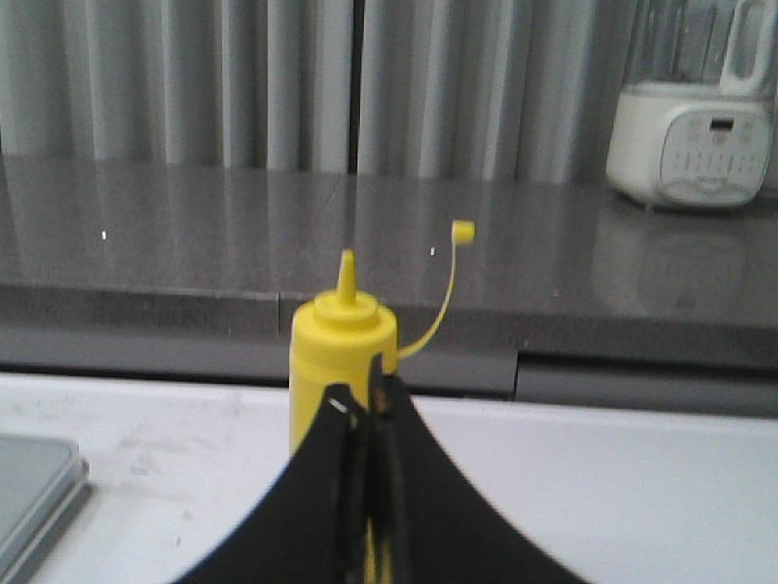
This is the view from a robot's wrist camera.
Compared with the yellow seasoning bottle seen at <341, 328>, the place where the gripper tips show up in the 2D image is lower.
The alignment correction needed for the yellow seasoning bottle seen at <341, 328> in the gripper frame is 1.2 centimetres to the left and 9.2 centimetres down.
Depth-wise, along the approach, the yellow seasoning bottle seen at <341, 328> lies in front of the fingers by 22.0 centimetres.
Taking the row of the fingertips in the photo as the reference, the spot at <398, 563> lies below it.
